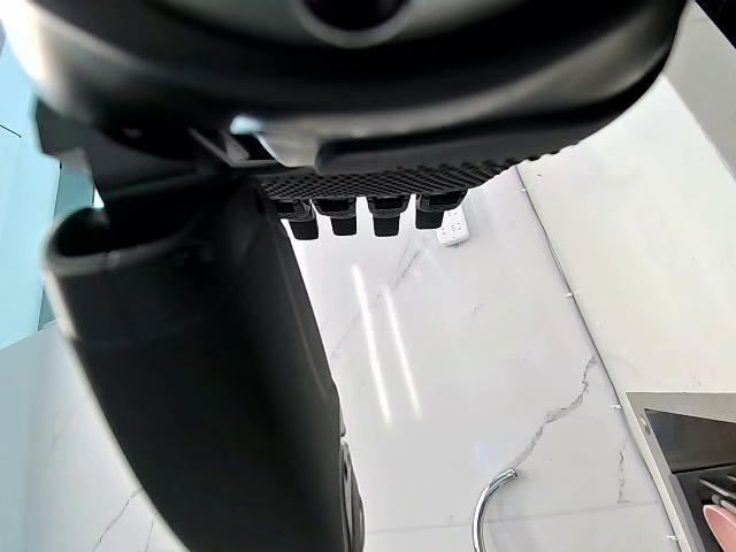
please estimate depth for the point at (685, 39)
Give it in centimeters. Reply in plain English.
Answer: In camera coordinates, the point at (685, 39) has a depth of 22.7 cm.
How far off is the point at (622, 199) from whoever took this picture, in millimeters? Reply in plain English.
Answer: Measured from the camera, the point at (622, 199) is 405 mm away.
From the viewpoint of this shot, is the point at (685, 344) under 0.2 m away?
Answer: No.
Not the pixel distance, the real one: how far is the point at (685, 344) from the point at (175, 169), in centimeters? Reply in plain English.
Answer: The real-world distance between the point at (685, 344) and the point at (175, 169) is approximately 46.9 cm.
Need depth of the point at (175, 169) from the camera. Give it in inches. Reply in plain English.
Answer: In camera coordinates, the point at (175, 169) has a depth of 1.8 in.
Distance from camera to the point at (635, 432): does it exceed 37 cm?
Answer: Yes.
